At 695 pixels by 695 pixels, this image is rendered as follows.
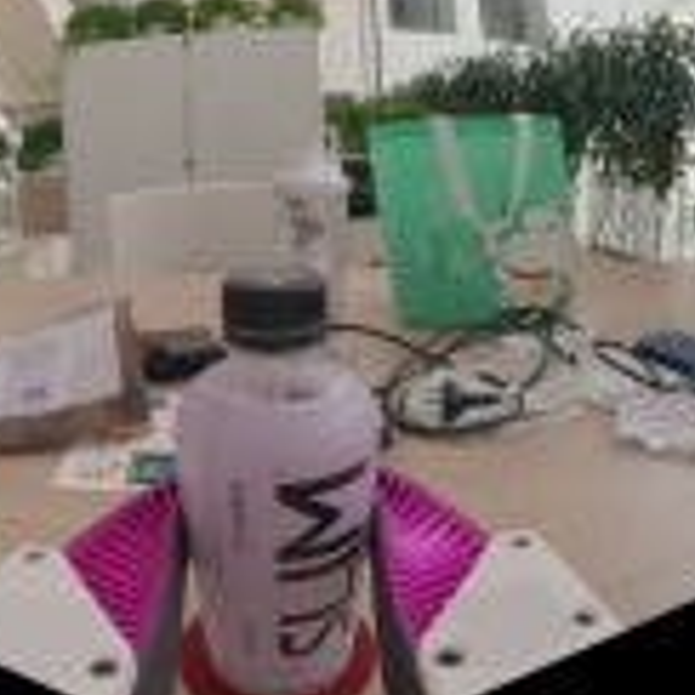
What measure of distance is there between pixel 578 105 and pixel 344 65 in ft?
15.517

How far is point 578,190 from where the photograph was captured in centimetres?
298.5

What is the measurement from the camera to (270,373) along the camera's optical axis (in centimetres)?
11.6

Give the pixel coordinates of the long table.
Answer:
(692, 492)

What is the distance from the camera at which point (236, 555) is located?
12.0 cm

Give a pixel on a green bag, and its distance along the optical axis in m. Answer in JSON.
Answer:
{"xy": [475, 196], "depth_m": 0.560}

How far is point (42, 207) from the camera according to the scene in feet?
8.925

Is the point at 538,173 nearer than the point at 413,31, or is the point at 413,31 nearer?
the point at 538,173

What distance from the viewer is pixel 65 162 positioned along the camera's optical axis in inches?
97.89

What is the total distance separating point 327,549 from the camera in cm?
12.4

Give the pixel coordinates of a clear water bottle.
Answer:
(276, 447)

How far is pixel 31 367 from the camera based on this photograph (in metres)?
0.421

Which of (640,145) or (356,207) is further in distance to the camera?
(356,207)

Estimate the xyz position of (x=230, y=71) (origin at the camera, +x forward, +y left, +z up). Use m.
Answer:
(2.488, 0.639, 1.579)

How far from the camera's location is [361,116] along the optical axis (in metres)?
2.760

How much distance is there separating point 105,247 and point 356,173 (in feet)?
5.337

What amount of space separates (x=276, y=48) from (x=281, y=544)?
297.2 cm

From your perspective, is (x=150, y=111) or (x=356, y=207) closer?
(x=150, y=111)

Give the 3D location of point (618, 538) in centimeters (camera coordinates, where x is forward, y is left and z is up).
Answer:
(25.6, -17.1, -12.3)

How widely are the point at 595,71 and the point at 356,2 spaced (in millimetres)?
5162
